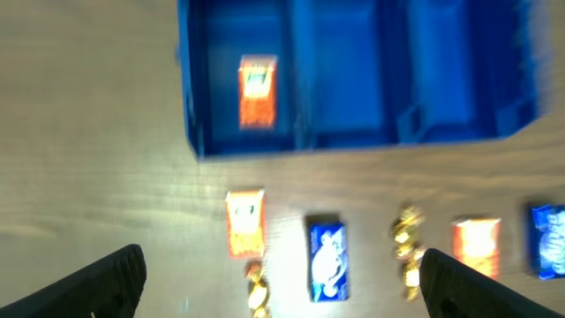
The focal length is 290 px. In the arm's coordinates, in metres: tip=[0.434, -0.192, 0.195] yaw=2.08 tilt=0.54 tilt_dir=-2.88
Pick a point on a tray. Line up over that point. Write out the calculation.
Tray: pixel (190, 106)
Where the gripper would land: (260, 204)
Error right in the image ~ -0.060 m
Error up in the image ~ 0.084 m
Image right, in the arm's axes = (cos(yaw), sin(yaw)) = (cos(2.08), sin(2.08)) = (-0.487, 0.873)
Image up, in the arm's axes = (-sin(yaw), cos(yaw)) = (-0.873, -0.487)
Move = error right * image right + error up * image up = -0.060 * (-0.487, 0.873) + 0.084 * (-0.873, -0.487) = (-0.044, -0.093) m
Goal = tip + move = (0.434, -0.192) + (-0.044, -0.093) = (0.390, -0.285) m
Distance to move = sqrt((-0.044)**2 + (-0.093)**2) = 0.103 m
Lined up before moving (within 0.02 m)? 0.103 >= 0.02, so no
